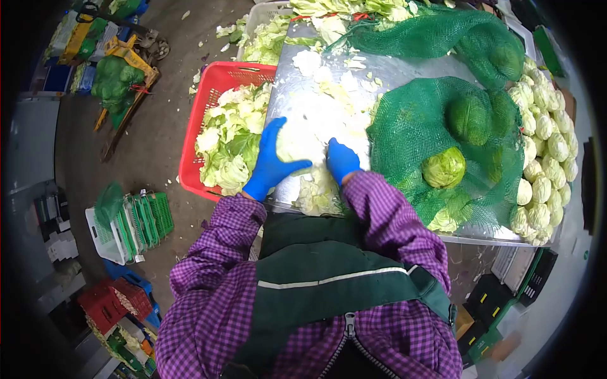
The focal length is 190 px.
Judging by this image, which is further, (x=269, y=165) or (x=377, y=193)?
(x=269, y=165)

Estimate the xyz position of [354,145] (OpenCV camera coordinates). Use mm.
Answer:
(143, -111, 494)

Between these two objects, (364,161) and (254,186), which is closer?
(254,186)

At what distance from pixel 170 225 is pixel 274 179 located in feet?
5.316

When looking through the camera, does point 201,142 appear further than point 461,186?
Yes

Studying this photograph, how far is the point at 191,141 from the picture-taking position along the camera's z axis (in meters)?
0.765

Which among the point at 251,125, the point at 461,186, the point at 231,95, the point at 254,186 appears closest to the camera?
the point at 254,186

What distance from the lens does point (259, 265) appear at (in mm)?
226

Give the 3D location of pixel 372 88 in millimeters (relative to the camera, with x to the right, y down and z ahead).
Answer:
(202, -280, 472)

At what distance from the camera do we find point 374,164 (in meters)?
0.473

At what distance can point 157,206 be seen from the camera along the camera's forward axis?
128.1 centimetres

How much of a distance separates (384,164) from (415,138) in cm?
10.1

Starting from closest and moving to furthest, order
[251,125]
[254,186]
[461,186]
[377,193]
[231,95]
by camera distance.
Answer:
[377,193] → [254,186] → [461,186] → [251,125] → [231,95]

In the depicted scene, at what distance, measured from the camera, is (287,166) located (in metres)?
0.393

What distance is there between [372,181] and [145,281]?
2.801m

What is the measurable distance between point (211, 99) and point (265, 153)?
647 millimetres

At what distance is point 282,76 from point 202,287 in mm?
547

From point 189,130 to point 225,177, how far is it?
29.0 centimetres

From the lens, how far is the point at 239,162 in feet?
2.209

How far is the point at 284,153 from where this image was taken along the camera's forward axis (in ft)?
1.329

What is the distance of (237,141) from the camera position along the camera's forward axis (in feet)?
2.335

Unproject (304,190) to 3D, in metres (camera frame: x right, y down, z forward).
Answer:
(0.011, 0.010, 0.523)

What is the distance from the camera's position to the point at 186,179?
794 mm
